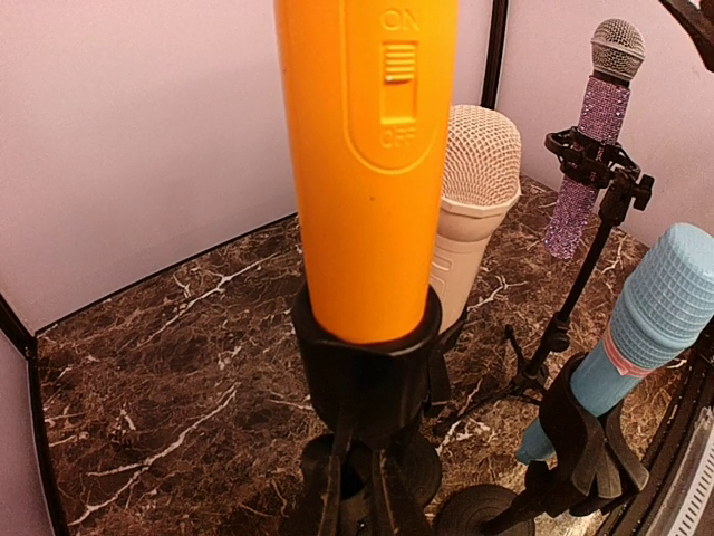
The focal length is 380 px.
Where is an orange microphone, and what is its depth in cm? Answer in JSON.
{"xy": [368, 64], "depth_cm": 5.7}
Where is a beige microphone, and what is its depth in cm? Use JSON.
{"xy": [482, 170], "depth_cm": 14.4}
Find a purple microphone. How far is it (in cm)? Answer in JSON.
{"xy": [618, 45], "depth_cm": 21.4}
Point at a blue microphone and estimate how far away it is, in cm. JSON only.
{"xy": [663, 312], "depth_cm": 11.7}
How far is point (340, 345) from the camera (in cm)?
9.6
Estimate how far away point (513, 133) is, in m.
0.142
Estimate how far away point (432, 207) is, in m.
0.080
